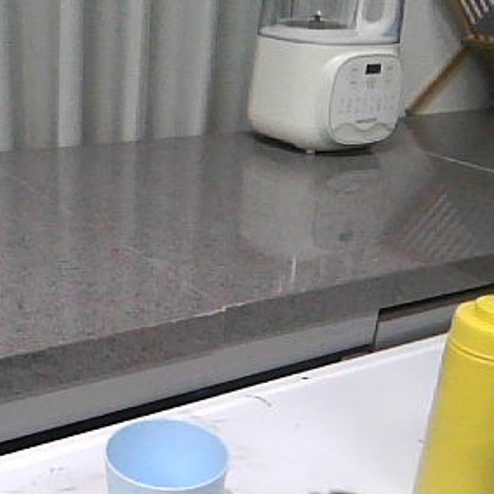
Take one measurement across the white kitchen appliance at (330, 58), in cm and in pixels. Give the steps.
Physical size: about 21.8 cm
Opposite edges: (256, 55), (399, 61)
Size in the image = sqrt((399 - 256)^2 + (61 - 55)^2) = 143 px
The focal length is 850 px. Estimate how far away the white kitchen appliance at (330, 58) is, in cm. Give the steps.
Depth = focal length * physical size / size in the image = 850 * 21.8 / 143 = 129.6 cm
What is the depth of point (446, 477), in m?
0.64
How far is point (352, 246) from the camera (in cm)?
96.1
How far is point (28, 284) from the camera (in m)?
0.81
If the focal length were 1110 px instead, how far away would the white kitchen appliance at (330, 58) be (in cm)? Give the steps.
Depth = focal length * physical size / size in the image = 1110 * 21.8 / 143 = 169.2 cm
